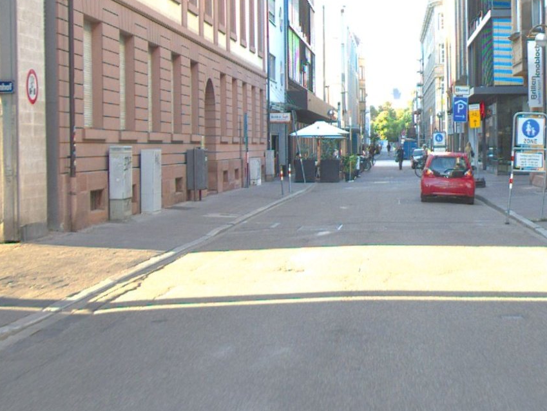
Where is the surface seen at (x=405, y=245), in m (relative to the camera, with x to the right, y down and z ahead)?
(2.16, 0.63, 17.07)

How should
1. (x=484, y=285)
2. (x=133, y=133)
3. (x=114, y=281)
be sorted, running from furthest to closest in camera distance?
(x=133, y=133)
(x=114, y=281)
(x=484, y=285)

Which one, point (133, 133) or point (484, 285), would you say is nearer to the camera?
point (484, 285)

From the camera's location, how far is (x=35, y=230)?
18269 millimetres

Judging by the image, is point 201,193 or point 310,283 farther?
point 201,193

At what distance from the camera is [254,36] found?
46.4 meters

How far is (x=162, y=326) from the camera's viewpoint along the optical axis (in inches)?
395

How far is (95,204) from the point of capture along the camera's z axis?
22.0 metres

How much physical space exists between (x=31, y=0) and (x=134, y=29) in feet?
23.0

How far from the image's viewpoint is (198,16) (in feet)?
108

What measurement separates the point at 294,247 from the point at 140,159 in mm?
9061

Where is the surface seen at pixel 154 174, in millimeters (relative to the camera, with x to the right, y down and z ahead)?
(-2815, -714, 25335)

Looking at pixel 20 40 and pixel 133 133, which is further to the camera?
pixel 133 133

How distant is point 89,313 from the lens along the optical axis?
37.2 ft

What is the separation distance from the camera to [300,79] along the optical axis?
6584 cm

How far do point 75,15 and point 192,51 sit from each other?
12178mm

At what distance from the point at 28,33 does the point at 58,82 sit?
65.5 inches

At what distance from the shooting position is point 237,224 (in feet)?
77.3

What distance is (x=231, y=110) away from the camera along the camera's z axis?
1542 inches

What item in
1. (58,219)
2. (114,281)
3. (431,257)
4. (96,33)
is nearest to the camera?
(114,281)

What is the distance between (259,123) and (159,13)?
65.4ft

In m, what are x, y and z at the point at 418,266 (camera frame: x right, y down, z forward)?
(1.97, 0.80, 14.16)

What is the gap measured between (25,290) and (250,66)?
104ft
